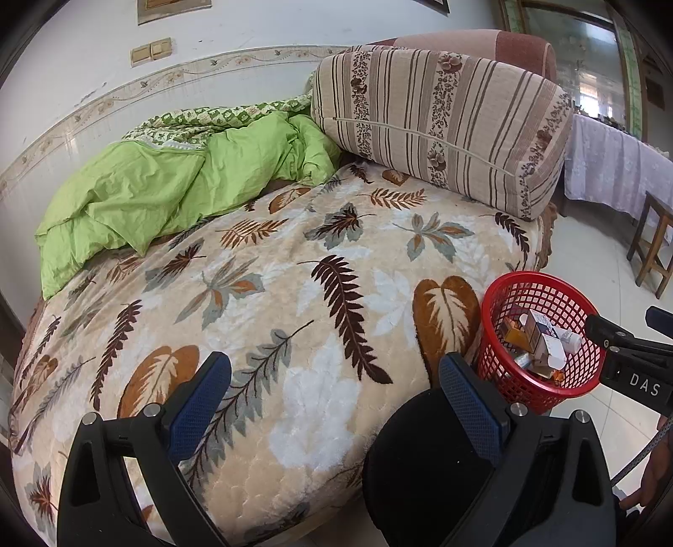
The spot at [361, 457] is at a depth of 20.1 cm.
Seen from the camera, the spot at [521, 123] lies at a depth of 33.0 cm.
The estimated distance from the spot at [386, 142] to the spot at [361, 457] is 72.1 cm.
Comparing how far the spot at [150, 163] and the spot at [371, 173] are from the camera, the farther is the spot at [371, 173].
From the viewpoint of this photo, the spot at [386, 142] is 64.6 cm away.
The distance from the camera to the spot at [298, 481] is 17.9 cm.
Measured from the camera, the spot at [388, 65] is 48.6 cm away.
